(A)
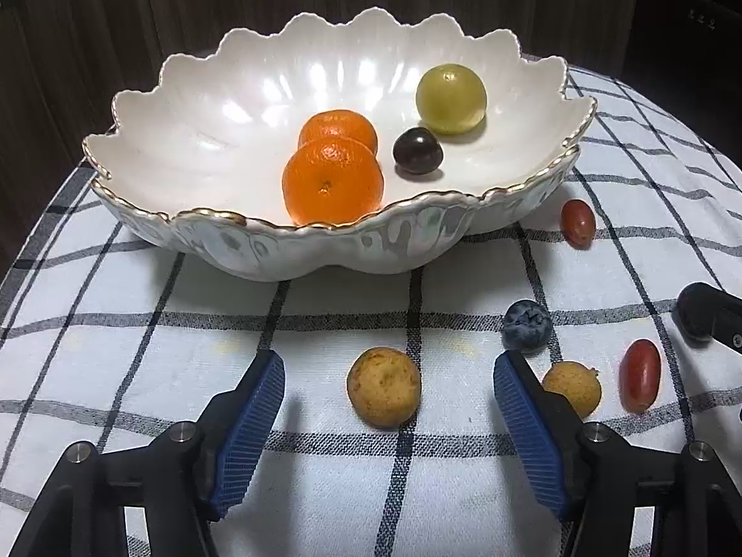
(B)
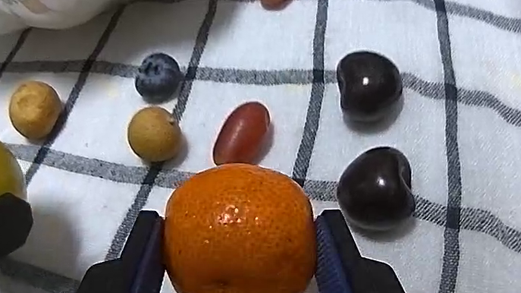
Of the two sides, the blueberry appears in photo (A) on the right.
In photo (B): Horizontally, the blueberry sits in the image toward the left.
